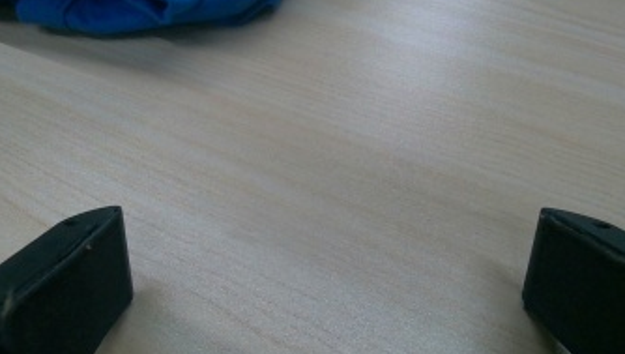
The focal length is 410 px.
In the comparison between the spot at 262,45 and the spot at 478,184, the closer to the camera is the spot at 478,184.
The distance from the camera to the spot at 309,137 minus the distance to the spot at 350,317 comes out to 0.032 m.
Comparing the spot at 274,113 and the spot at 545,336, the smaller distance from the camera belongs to the spot at 545,336.
